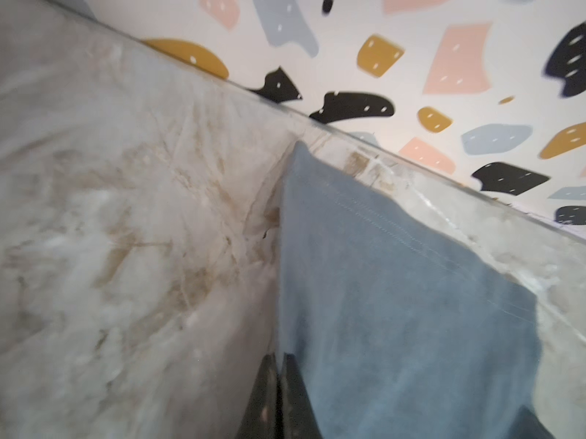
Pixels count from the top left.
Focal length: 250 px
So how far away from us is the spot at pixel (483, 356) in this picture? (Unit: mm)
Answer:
160
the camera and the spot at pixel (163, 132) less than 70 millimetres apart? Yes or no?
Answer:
no
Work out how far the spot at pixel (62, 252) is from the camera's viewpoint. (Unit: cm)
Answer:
9.6
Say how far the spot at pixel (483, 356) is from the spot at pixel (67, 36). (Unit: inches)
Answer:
11.3
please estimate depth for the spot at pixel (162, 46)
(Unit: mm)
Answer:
155
